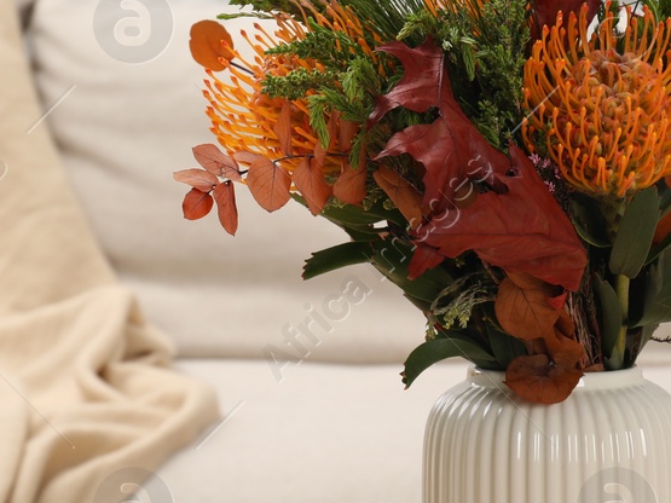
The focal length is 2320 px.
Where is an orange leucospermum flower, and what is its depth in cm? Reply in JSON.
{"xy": [614, 99], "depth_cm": 110.4}
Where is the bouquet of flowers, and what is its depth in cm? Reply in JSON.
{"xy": [526, 105], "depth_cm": 113.2}
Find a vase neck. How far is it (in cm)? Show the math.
Pixel: (582, 385)
Opposite edges: (472, 379), (643, 380)
Span in the image = √((643 - 472)² + (380 - 379)²) = 171 px
Real span ≈ 8.9 cm
Depth = focal length · real span / span in the image = 2320 · 8.9 / 171 = 120.7 cm
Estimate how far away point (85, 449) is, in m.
2.049
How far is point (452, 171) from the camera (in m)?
1.105
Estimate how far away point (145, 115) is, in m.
2.593
